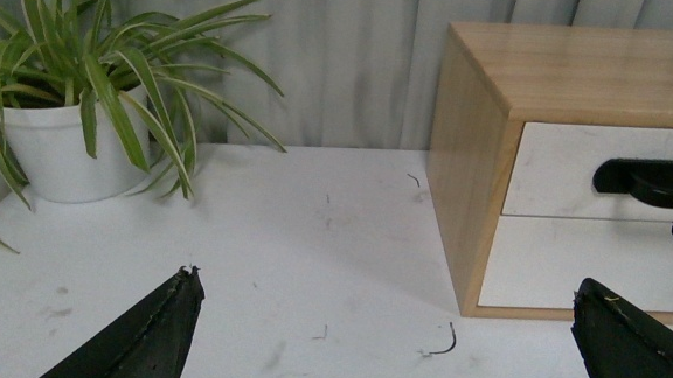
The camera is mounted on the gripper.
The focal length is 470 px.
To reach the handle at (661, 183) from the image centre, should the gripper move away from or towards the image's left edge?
Away from

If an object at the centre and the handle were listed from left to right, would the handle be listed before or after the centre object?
After

